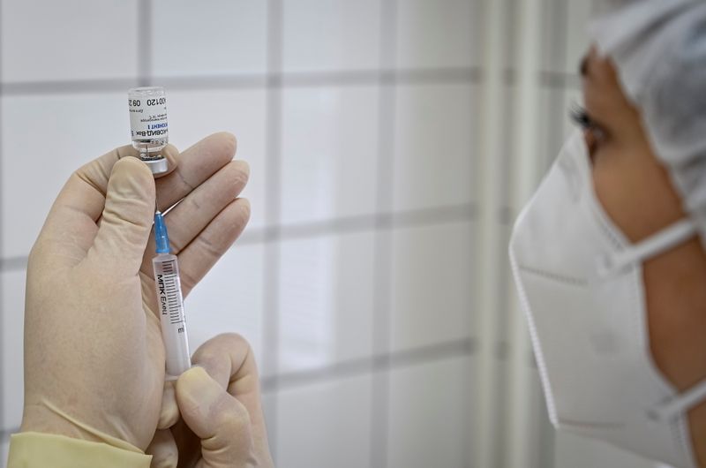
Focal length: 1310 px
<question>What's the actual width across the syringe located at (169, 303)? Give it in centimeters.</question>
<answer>1.3 centimeters or so.</answer>
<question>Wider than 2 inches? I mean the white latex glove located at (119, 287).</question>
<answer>yes</answer>
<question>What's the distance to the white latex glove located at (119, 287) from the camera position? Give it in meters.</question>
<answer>0.641 meters or so.</answer>
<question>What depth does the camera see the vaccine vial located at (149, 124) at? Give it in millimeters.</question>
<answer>Its depth is about 645 millimeters.</answer>
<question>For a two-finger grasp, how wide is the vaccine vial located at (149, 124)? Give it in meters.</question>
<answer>Maybe 0.018 meters.</answer>
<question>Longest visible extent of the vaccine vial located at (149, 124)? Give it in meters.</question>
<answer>Maybe 0.043 meters.</answer>
